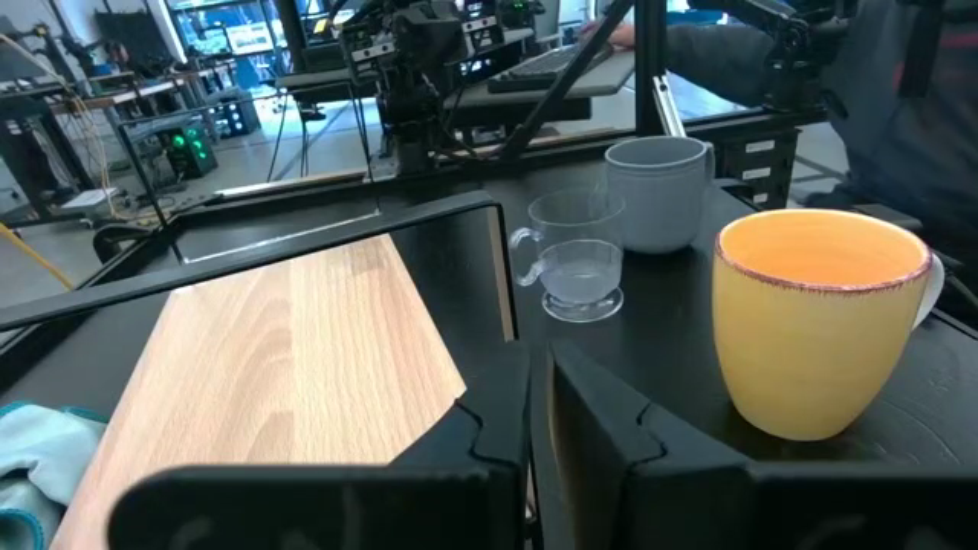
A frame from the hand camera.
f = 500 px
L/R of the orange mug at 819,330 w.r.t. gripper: Right.
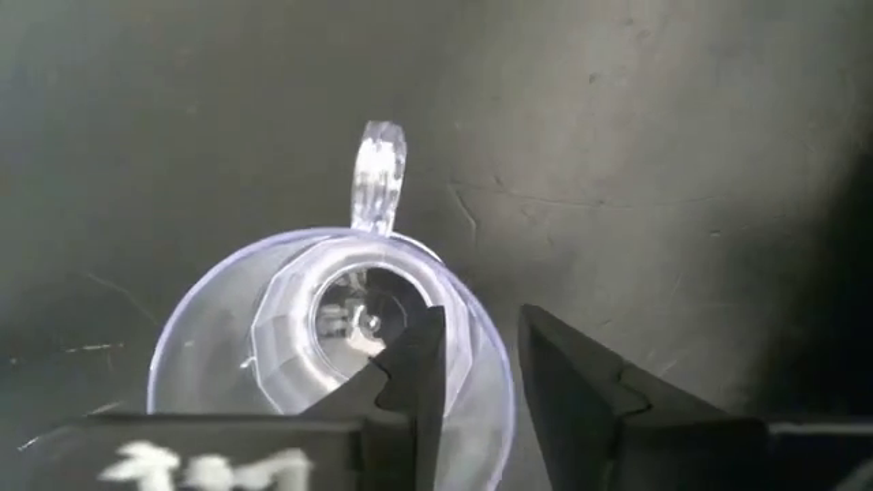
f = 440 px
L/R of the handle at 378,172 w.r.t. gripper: Left.
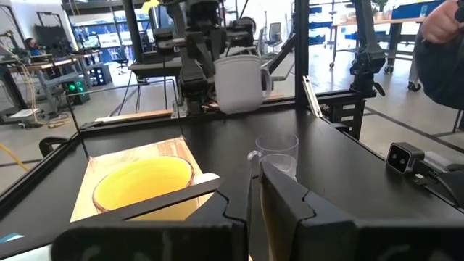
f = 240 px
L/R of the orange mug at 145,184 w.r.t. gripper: Left.
